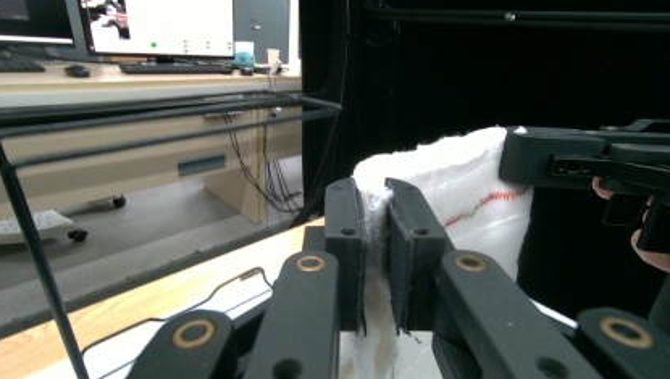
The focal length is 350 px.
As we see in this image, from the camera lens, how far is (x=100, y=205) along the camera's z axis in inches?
72.60

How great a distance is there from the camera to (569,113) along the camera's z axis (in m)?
0.987

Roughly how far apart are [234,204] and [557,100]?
153.4 cm

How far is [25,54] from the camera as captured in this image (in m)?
1.317

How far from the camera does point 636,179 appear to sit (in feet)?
0.480

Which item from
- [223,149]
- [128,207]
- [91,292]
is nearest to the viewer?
[91,292]

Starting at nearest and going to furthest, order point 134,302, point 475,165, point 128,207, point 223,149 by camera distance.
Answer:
point 475,165, point 134,302, point 223,149, point 128,207

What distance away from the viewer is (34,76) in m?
1.119

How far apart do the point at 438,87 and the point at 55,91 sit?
49.32 inches

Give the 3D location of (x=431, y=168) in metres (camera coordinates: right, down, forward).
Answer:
(0.037, -0.008, 0.136)

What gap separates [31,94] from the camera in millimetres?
1005

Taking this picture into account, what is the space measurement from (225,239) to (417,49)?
3.855 feet

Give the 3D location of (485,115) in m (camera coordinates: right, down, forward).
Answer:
(0.508, -0.251, 1.182)

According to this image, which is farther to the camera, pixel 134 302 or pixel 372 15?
pixel 372 15

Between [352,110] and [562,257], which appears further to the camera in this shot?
[352,110]

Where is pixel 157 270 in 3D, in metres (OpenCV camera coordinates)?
(-0.721, 0.328, 1.416)

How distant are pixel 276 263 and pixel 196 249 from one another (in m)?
1.152

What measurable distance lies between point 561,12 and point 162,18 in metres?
1.470

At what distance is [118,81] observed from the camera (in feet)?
3.866

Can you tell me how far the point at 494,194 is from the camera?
167 millimetres

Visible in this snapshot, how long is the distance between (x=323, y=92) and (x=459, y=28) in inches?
21.88

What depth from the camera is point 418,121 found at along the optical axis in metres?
1.394

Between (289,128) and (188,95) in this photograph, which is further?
(289,128)
